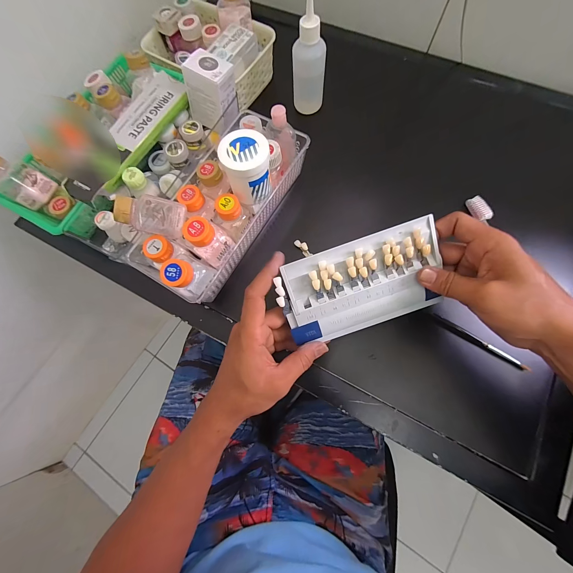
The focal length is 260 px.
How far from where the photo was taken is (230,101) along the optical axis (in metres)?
0.363

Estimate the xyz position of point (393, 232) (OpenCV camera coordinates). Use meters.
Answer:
(0.110, -0.055, 0.263)

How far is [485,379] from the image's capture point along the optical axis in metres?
0.495

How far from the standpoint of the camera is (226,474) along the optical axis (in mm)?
386

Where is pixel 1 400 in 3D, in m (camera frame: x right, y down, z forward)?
(-0.631, 0.252, 0.565)

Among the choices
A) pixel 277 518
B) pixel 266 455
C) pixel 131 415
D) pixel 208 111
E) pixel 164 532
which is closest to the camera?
pixel 164 532

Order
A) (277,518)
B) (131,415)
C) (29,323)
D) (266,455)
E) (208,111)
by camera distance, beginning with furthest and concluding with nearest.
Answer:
(131,415) → (29,323) → (266,455) → (208,111) → (277,518)

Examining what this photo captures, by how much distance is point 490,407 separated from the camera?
0.492 metres

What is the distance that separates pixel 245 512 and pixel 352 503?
6.03 inches

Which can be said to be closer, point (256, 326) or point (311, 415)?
point (256, 326)

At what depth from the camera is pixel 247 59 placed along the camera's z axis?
395 mm

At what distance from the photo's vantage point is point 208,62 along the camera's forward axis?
1.069 feet

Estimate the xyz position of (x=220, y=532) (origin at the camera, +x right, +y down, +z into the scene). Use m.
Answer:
(-0.082, 0.306, 0.318)

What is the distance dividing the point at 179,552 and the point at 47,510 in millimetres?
699

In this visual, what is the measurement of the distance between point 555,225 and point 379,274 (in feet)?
1.069

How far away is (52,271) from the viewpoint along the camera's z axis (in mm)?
559

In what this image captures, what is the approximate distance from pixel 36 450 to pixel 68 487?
0.167m

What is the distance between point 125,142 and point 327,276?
310 millimetres

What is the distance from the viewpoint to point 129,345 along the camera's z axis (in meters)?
0.904

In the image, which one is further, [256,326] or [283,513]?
[283,513]

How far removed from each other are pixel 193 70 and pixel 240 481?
553 millimetres

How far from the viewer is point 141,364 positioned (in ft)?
3.167

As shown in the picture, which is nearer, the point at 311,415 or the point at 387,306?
the point at 387,306
